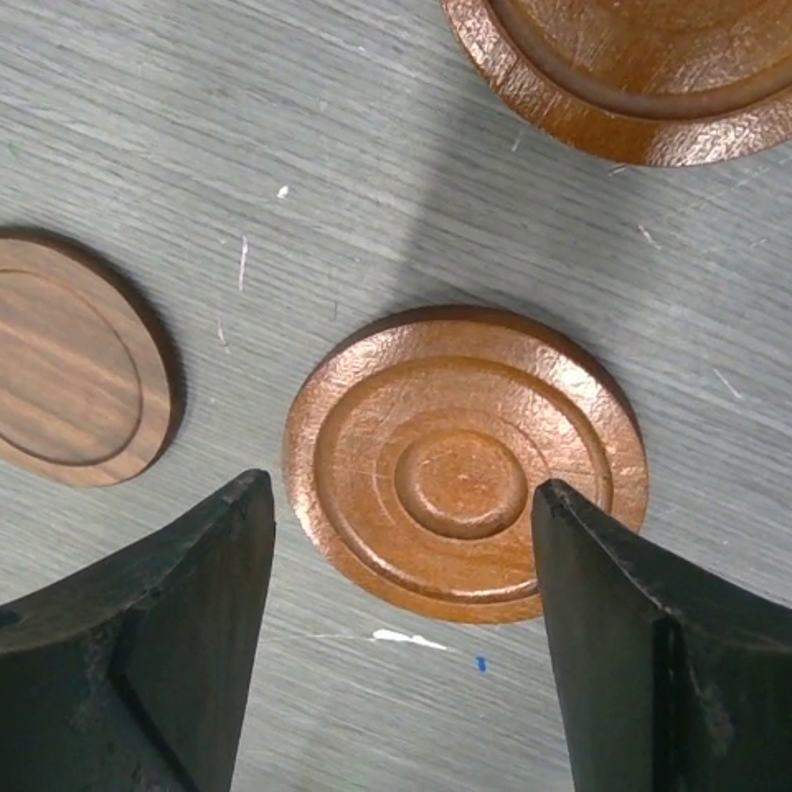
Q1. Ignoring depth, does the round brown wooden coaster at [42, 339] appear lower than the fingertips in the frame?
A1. no

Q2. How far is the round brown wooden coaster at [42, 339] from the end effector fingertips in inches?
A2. 5.6

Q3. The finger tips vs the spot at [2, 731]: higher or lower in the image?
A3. higher

